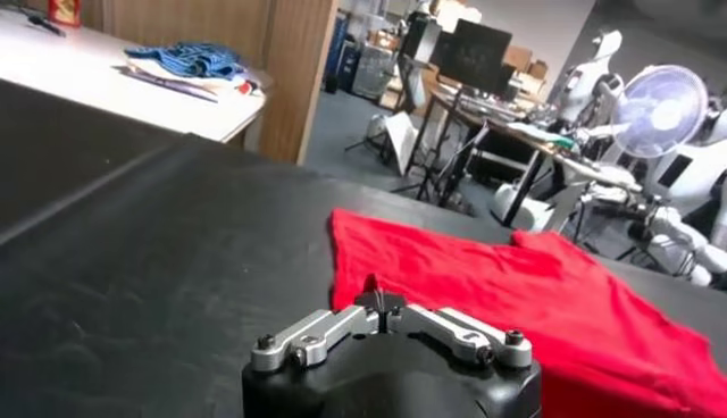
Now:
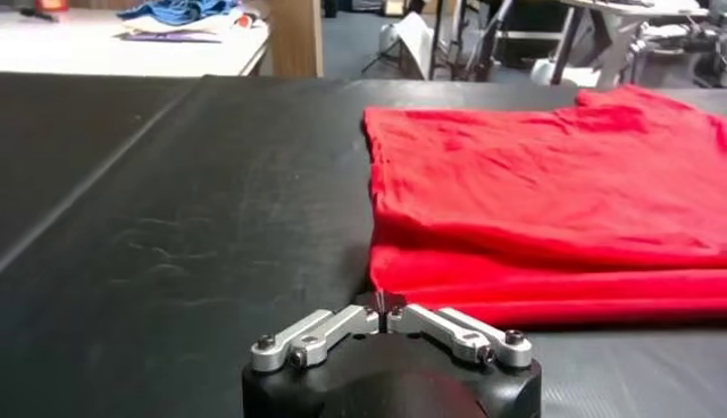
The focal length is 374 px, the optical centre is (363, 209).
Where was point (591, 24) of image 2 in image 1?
[551, 166]
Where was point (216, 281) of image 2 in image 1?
[125, 377]
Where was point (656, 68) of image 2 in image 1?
[599, 219]
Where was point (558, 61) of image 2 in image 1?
[519, 191]
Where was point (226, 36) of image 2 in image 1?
[223, 98]
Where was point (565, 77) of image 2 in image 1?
[523, 206]
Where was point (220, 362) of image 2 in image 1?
out of view
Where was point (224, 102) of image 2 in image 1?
[199, 168]
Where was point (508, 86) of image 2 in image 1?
[461, 218]
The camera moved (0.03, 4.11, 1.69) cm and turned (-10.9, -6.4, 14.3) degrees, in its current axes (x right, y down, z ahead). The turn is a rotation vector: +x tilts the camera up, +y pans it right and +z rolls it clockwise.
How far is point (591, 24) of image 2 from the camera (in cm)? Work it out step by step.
In image 1: (551, 166)
Lens distortion: small
Without the rotation = (551, 166) rotated by (10.9, 6.4, -14.3) degrees = (590, 29)
Shift in y = 29 − 24 = 5 px, too small to triangulate
Estimated depth ≈ 265.2 cm
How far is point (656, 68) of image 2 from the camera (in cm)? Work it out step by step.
In image 1: (599, 219)
Lens distortion: small
Without the rotation = (599, 219) rotated by (10.9, 6.4, -14.3) degrees = (655, 74)
Shift in y = 74 − 68 = 6 px, too small to triangulate
Estimated depth ≈ 296.4 cm
